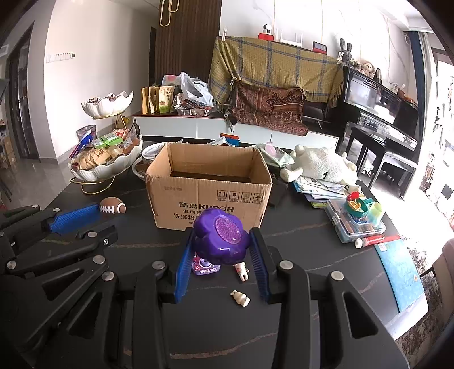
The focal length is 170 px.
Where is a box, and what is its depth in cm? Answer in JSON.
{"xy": [208, 195], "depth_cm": 31.2}
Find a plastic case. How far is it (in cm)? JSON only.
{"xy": [354, 221], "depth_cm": 37.0}
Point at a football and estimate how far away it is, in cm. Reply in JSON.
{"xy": [113, 205], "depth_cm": 13.1}
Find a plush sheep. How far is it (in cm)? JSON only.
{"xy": [320, 164], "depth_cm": 50.9}
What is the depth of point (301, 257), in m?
0.34
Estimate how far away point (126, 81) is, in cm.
247.6
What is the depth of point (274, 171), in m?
0.56
